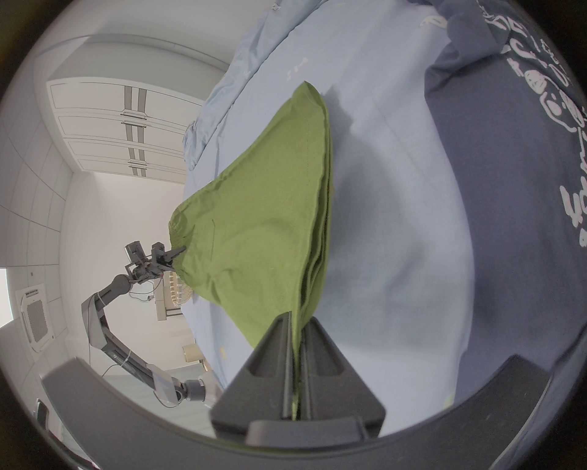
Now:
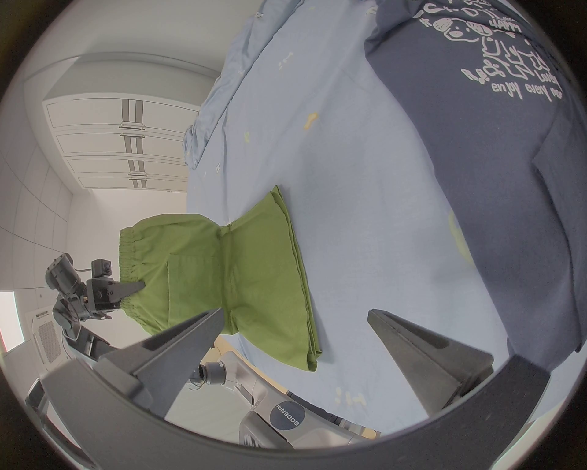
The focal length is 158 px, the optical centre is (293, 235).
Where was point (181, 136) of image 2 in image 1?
[183, 130]
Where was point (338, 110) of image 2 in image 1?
[362, 189]
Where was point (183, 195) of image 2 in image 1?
[182, 187]
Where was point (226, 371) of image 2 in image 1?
[206, 390]
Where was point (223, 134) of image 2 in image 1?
[218, 146]
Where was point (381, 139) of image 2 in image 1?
[416, 278]
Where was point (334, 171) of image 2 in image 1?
[335, 288]
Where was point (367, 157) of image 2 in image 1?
[386, 296]
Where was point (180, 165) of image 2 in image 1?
[181, 158]
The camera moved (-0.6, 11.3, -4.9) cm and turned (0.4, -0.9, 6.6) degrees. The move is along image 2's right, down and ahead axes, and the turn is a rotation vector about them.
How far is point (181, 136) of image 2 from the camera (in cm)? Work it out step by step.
Same point in image 1: (183, 130)
Lens distortion: too large to triangulate
Estimated depth ≈ 112.2 cm
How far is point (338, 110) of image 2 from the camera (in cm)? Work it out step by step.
Same point in image 1: (362, 189)
Lens distortion: too large to triangulate
Estimated depth ≈ 16.0 cm
